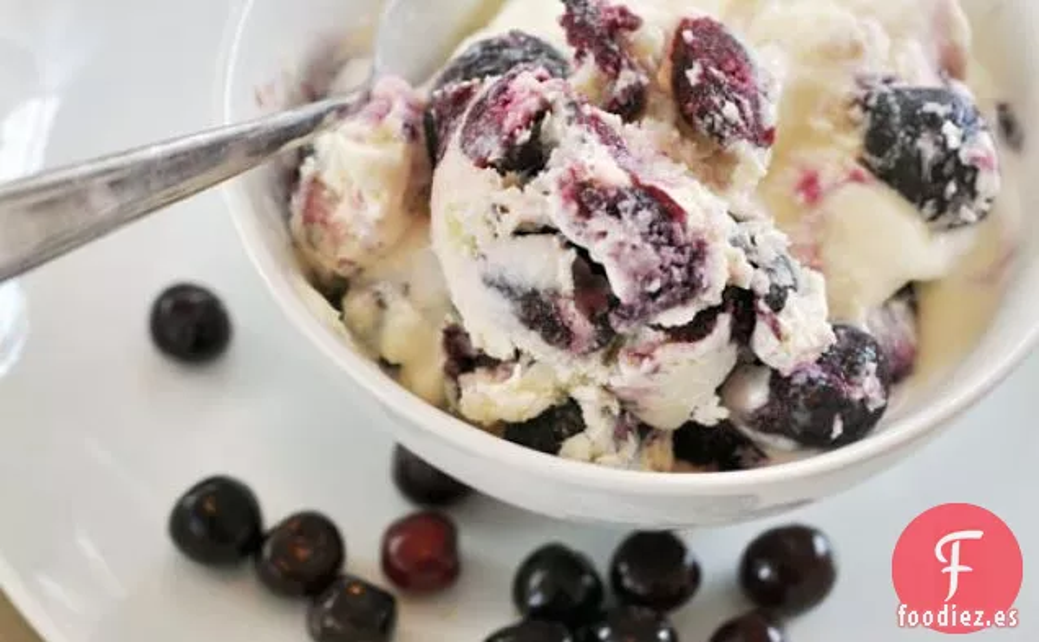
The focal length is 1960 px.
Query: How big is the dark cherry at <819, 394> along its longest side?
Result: 0.026 m.
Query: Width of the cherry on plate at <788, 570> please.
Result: 0.017 m.
